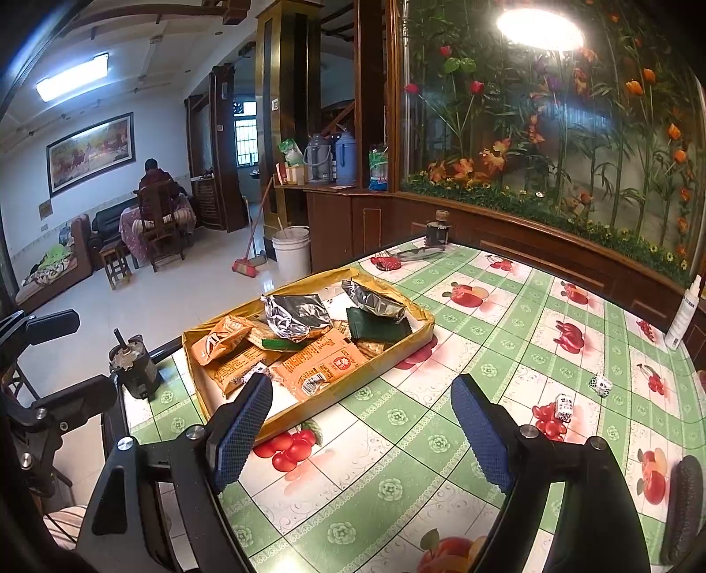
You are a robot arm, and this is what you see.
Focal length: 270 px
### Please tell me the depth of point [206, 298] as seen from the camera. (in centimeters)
~192.9 centimeters.

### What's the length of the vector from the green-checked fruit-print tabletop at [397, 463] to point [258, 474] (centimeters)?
~12.8 centimeters.

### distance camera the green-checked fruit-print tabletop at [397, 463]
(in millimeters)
~214 millimeters.

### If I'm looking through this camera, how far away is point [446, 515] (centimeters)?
~16.5 centimeters.

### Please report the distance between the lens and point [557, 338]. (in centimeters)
~34.8 centimeters.

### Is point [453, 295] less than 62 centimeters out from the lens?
Yes.

